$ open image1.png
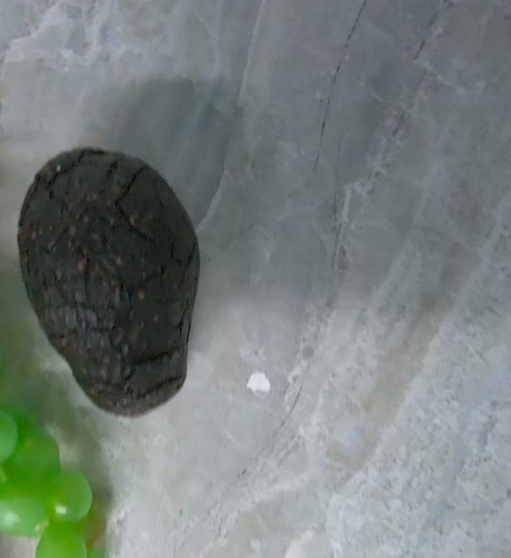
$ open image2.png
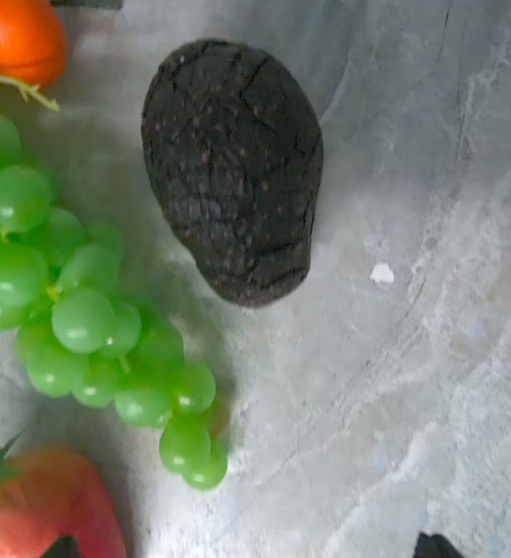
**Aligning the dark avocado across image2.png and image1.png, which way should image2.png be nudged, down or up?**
Down.

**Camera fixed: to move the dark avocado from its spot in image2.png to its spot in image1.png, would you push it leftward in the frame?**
Yes.

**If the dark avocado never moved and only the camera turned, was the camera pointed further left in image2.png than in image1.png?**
Yes.

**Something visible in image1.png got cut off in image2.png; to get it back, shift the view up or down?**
Up.

